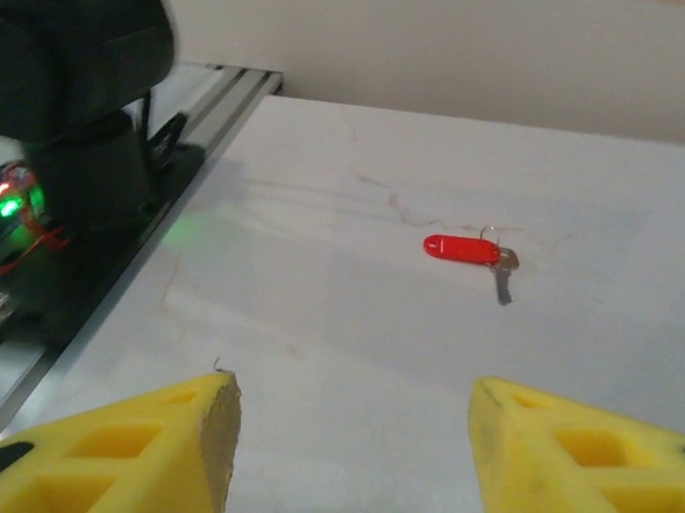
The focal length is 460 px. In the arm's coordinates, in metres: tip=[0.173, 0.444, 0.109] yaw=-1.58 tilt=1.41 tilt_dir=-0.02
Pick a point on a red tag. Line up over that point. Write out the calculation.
Red tag: pixel (463, 249)
Going straight down, the gripper lands: below the image
Offset right in the image ≈ 0.078 m
Offset up in the image ≈ 0.173 m
Image right, in the arm's axes = (cos(yaw), sin(yaw)) = (cos(-1.58), sin(-1.58)) = (-0.009, -1.000)
Image up, in the arm's axes = (-sin(yaw), cos(yaw)) = (1.000, -0.009)
Move = offset right * image right + offset up * image up = 0.078 * (-0.009, -1.000) + 0.173 * (1.000, -0.009) = (0.172, -0.080) m
Target = tip + move = (0.173, 0.444) + (0.172, -0.080) = (0.345, 0.364) m
Length of the move = sqrt(0.172^2 + (-0.080)^2) = 0.190 m
Lined up already (within 0.02 m)? 0.190 >= 0.02, so no
